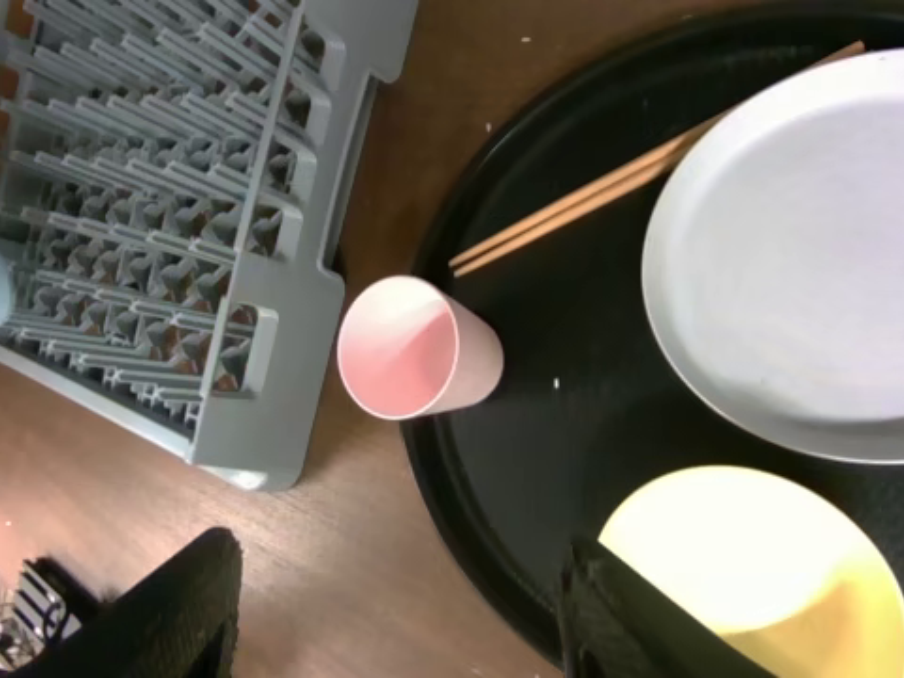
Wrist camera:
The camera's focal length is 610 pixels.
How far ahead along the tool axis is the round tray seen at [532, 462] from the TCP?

23.3 cm more.

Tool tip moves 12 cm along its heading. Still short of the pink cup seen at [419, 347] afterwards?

yes

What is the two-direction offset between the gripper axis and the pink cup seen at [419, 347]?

Aligning the claw with the pink cup seen at [419, 347] in gripper coordinates takes 1.3 cm to the right and 8.8 cm down.

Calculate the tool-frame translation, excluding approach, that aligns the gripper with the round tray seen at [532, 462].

Move 8.2 cm to the right and 15.1 cm down.

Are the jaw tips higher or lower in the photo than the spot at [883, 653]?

In the photo, the jaw tips appear higher than the spot at [883, 653].

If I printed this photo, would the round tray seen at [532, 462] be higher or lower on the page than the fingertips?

In the photo, the round tray seen at [532, 462] appears higher than the fingertips.

